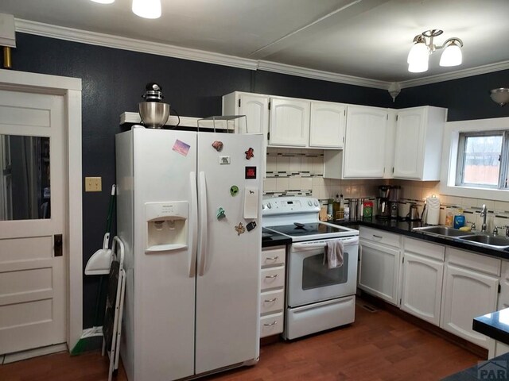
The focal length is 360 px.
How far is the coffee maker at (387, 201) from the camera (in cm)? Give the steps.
Opposite edges: (388, 185), (388, 218)
Physical span ≈ 37.5 cm
Span in pixels = 218 - 185 = 33 px
Depth = focal length * physical span / span in pixels = 360 * 37.5 / 33 = 409.1 cm
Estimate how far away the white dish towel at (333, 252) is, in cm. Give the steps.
Opposite edges: (333, 240), (333, 268)
Physical span ≈ 23.8 cm
Span in pixels = 268 - 240 = 28 px
Depth = focal length * physical span / span in pixels = 360 * 23.8 / 28 = 306.0 cm
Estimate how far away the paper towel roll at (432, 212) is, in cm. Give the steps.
Opposite edges: (433, 194), (432, 225)
Physical span ≈ 30.4 cm
Span in pixels = sqrt((433 - 432)^2 + (225 - 194)^2) = 31 px
Depth = focal length * physical span / span in pixels = 360 * 30.4 / 31 = 353.0 cm
